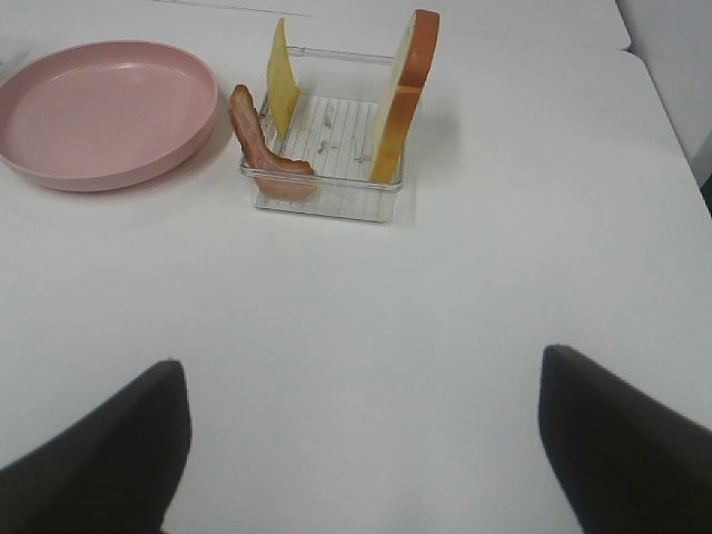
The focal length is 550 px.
In 3D, how far are the fingertips from the bread slice seen at (416, 49)? 34.9 cm.
The bacon strip: lateral and vertical shift needed to align the TCP? Left 8.1 cm, then up 1.4 cm.
How far to go forward till I'm level with the bacon strip? 34.5 cm.
